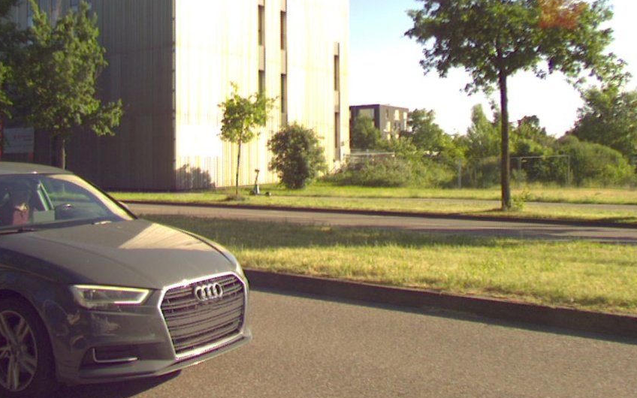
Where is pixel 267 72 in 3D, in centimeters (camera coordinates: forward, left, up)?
(4596, 317, 759)

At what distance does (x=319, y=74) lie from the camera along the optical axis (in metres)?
50.9

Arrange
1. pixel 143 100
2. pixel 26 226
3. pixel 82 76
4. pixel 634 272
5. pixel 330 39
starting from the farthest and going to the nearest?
pixel 330 39, pixel 143 100, pixel 82 76, pixel 634 272, pixel 26 226

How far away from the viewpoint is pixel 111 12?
137 feet

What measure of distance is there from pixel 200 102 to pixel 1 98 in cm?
1069

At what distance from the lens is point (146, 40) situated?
40198 mm

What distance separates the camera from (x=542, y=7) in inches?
837

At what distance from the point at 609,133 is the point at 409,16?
210ft

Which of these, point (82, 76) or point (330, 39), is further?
point (330, 39)

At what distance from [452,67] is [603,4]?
4944 millimetres

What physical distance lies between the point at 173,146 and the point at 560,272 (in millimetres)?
32877

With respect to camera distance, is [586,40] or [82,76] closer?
[586,40]

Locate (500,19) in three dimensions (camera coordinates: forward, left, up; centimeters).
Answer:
(2024, -469, 458)

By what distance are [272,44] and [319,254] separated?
38181 millimetres

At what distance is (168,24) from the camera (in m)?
39.2

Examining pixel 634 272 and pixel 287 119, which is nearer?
pixel 634 272

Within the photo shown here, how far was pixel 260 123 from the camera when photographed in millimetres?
27759

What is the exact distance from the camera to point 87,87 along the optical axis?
1288 inches

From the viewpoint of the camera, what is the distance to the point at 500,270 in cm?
817

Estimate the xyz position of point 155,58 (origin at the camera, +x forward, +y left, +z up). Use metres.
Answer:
(39.81, 8.90, 7.43)

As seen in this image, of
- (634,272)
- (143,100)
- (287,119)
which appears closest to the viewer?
(634,272)

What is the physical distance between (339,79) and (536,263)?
148 ft

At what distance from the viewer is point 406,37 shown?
2330cm
